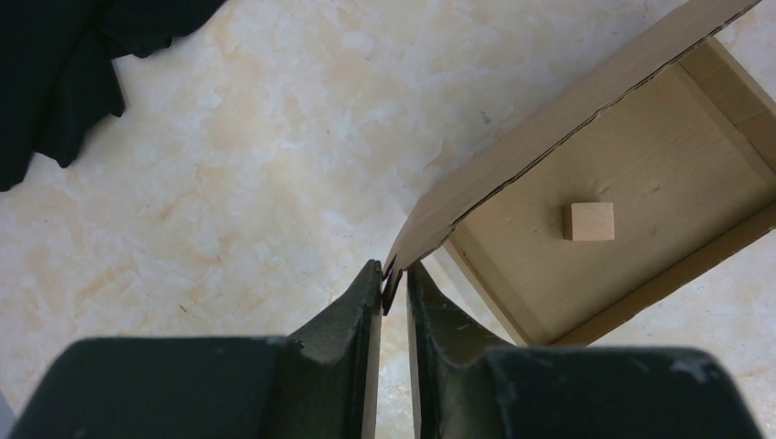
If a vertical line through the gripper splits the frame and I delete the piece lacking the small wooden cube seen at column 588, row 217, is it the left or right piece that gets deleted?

Left.

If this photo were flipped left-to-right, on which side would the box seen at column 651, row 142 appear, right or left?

Left.

